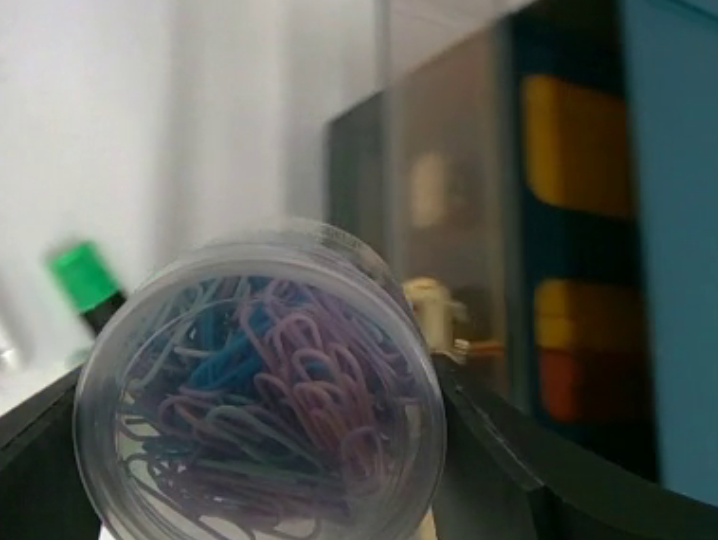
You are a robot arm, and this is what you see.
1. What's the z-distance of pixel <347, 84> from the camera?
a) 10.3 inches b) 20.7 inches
b
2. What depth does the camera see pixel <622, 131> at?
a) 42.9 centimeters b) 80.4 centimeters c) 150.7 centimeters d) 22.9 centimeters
a
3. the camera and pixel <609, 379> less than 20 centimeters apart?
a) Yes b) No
b
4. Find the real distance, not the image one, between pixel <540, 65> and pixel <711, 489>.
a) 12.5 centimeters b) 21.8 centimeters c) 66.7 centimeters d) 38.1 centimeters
b
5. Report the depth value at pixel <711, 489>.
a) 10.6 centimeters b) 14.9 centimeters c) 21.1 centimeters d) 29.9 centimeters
d
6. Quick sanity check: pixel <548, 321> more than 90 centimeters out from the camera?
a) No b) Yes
a
